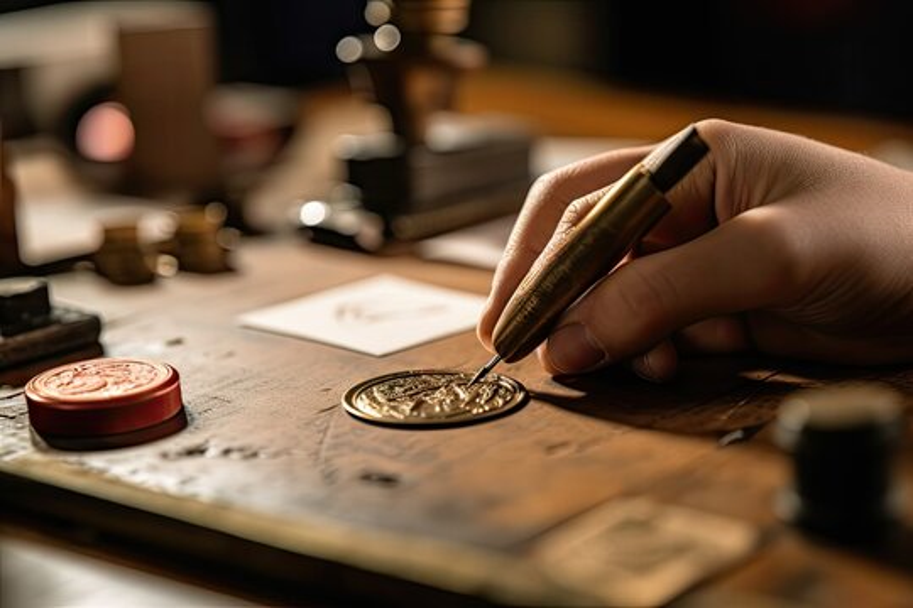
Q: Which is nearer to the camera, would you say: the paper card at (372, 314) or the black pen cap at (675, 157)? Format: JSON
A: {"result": "black pen cap"}
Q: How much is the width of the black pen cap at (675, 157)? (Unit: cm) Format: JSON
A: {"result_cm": 1.1}
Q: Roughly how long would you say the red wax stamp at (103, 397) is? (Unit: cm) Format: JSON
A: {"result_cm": 4.2}
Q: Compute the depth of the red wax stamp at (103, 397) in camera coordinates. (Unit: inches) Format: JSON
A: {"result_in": 24.3}
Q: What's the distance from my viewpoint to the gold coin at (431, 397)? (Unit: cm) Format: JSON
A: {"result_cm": 63.4}
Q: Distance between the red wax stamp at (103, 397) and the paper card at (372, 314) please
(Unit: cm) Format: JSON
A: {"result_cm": 13.8}
